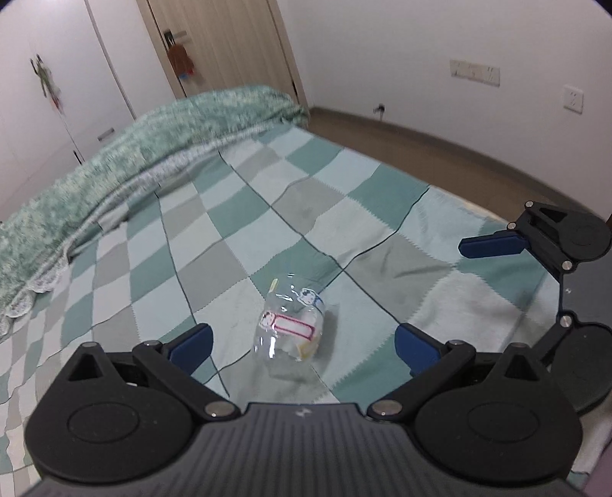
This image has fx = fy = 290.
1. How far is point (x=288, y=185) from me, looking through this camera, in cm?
about 49.0 cm
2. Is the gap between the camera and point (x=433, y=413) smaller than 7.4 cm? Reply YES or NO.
YES
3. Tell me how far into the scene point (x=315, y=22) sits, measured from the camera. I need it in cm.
about 138.5 cm
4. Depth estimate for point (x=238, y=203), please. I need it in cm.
about 51.1 cm
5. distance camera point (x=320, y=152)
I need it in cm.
about 53.9 cm
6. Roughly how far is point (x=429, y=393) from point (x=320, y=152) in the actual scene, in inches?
about 20.9 in
